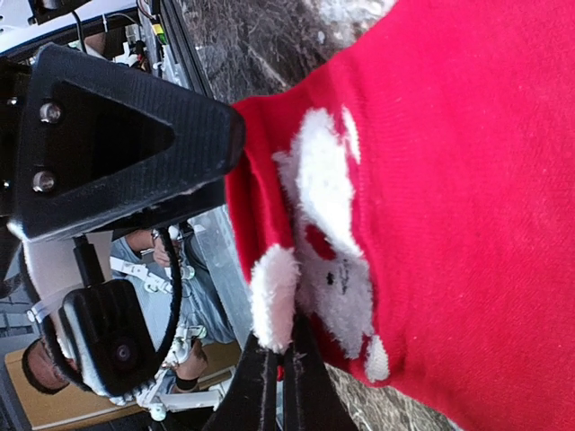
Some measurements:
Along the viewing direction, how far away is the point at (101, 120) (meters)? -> 0.092 m
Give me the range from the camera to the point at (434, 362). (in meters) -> 0.057 m
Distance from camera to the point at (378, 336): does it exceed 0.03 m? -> yes
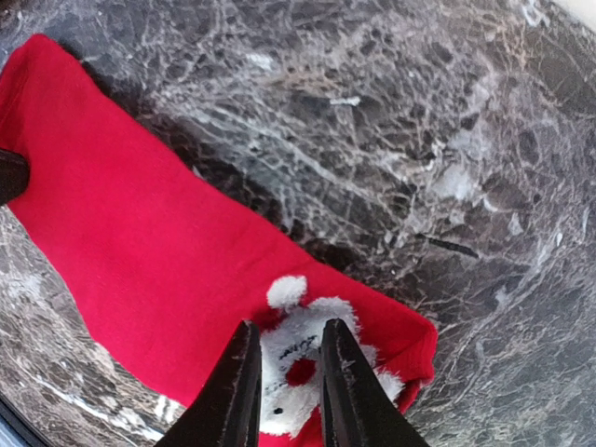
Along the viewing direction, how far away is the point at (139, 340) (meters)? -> 0.102 m
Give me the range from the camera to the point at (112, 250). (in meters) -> 0.101 m
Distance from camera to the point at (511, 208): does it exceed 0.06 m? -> yes
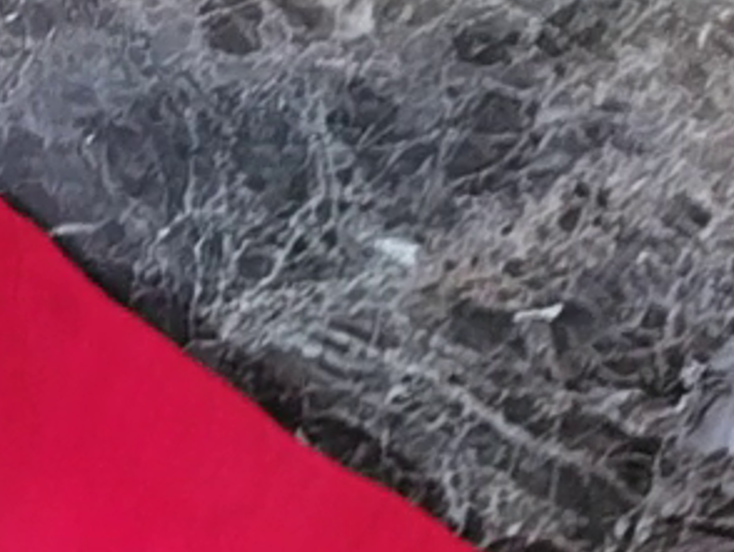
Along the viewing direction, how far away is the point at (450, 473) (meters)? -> 0.152 m
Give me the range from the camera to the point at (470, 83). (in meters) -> 0.167 m
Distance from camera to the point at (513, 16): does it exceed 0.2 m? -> no
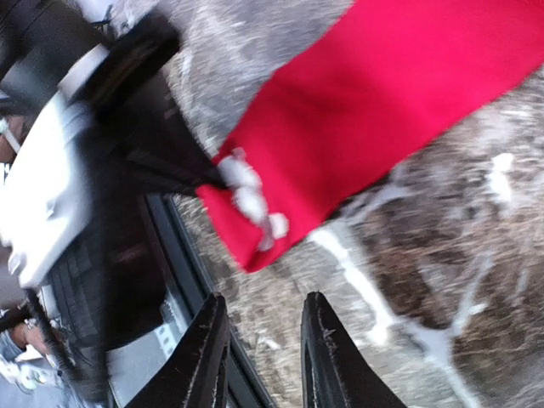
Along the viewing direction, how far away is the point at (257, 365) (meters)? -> 0.168 m
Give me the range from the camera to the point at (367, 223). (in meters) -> 0.119 m
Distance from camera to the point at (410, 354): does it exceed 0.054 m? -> yes
